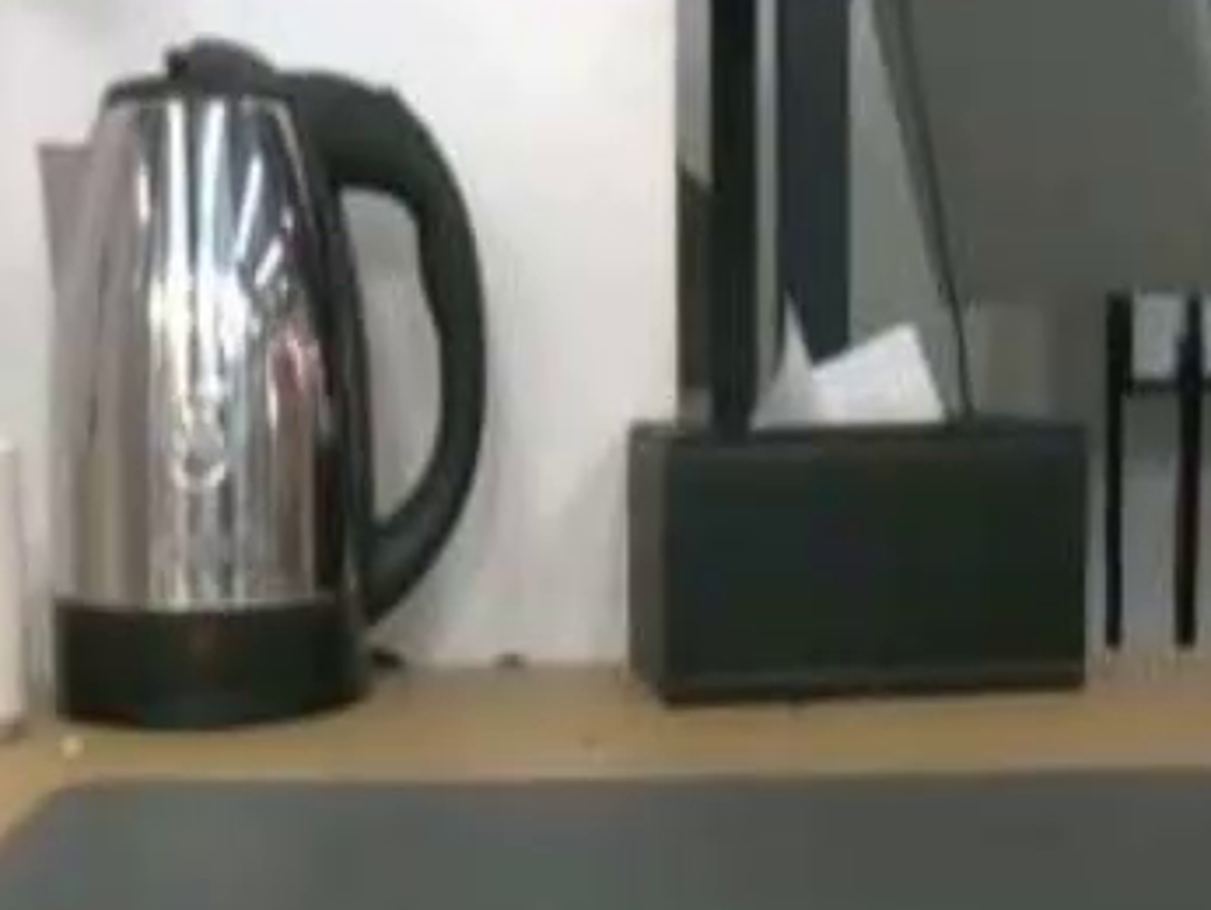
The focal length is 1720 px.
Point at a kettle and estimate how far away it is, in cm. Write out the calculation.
Pixel: (236, 561)
Edges: (58, 386), (485, 382)
Apparent size = √((485 - 58)² + (386 - 382)²) = 427 px
Physical size ≈ 20.0 cm
Depth = focal length × physical size / apparent size = 1720 × 20.0 / 427 = 80.6 cm
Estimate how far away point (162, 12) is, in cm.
88.3
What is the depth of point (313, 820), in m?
0.593
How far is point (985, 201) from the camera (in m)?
2.077
